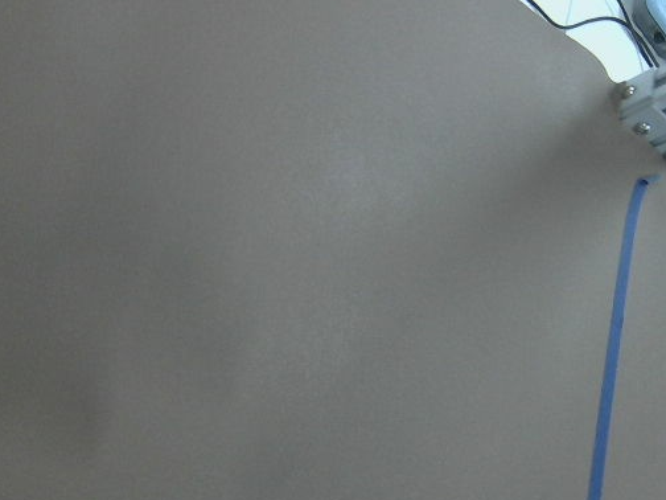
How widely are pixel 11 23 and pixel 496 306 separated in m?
0.249

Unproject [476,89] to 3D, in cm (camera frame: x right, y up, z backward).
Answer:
(8.0, 9.0, -35.4)

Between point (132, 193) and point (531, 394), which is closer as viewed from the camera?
point (132, 193)

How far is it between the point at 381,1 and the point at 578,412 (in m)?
0.241

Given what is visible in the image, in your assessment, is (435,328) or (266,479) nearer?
(266,479)

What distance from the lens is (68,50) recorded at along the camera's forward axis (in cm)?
23.4

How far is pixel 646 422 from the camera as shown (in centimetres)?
35.6

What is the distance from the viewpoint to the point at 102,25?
0.245 meters

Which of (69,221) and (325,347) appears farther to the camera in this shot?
(325,347)

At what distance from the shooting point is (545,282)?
0.343 meters

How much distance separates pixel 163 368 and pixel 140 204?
0.207 feet

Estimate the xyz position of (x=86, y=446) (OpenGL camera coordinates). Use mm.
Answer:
(-83, -66, -200)

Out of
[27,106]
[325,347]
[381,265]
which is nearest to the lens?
[27,106]

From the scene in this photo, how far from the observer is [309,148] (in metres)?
0.282

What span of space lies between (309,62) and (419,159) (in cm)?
7.3

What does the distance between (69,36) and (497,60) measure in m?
0.241

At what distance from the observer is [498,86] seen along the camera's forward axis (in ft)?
1.198

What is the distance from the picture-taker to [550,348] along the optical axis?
0.331m

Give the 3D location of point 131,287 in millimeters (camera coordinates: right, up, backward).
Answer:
(-74, -14, -223)

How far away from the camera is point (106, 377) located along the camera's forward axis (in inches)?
8.26

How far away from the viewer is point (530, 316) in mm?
329

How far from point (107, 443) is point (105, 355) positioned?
0.030m

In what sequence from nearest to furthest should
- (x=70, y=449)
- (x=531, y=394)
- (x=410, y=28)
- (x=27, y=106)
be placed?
1. (x=70, y=449)
2. (x=27, y=106)
3. (x=531, y=394)
4. (x=410, y=28)
